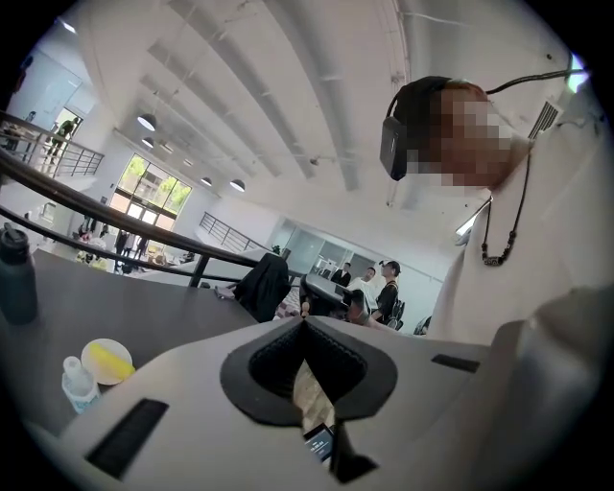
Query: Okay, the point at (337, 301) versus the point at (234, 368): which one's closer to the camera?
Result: point at (234, 368)
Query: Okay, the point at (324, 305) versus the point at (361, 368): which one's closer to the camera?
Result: point at (361, 368)
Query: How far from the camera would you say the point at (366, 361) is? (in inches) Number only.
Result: 2.1
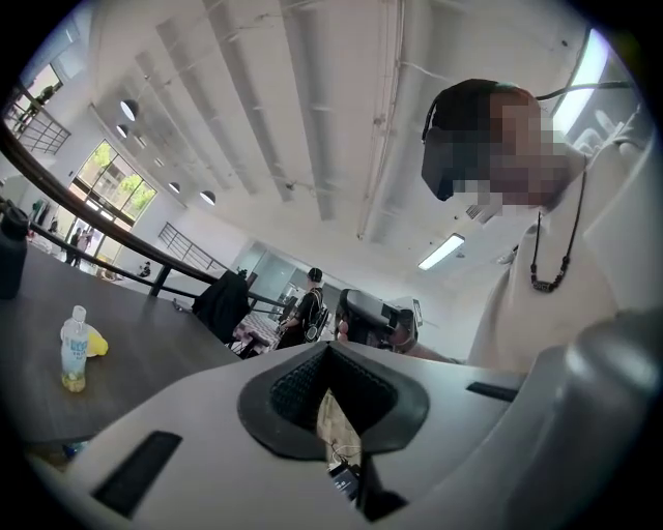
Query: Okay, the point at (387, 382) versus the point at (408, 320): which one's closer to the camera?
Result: point at (387, 382)
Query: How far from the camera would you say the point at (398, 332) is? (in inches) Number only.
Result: 9.5
